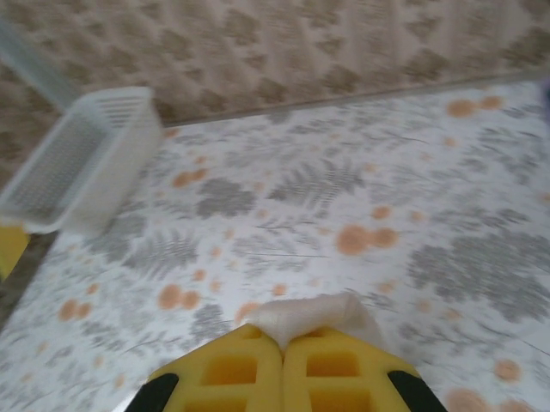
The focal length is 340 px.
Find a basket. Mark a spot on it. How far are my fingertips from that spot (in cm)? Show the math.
Where the fingertips would meet: pixel (281, 333), depth ≈ 9.3 cm
Basket: pixel (81, 201), depth ≈ 57.3 cm
Ahead = object depth − fingertip depth = 57.3 − 9.3 = 48.0 cm
Right of the fingertips ≈ -33.9 cm
Down from the fingertips ≈ -4.3 cm
Straight-line distance = √(ahead² + right² + down²) = √(48.0² + (-33.9)² + (-4.3)²) = 58.9 cm
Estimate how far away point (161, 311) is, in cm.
50.9
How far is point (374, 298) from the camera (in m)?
0.404
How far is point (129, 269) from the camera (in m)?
0.582
